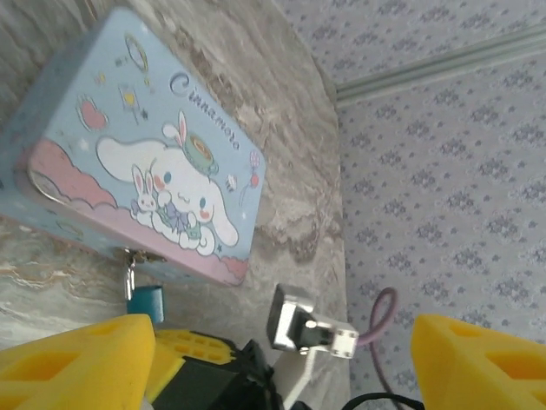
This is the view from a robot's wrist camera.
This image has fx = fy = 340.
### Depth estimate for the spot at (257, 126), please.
47 centimetres

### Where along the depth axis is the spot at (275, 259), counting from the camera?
47 centimetres

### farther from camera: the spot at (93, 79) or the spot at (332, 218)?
the spot at (332, 218)

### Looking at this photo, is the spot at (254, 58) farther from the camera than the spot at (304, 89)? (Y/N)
N

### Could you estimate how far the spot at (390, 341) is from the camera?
69 centimetres

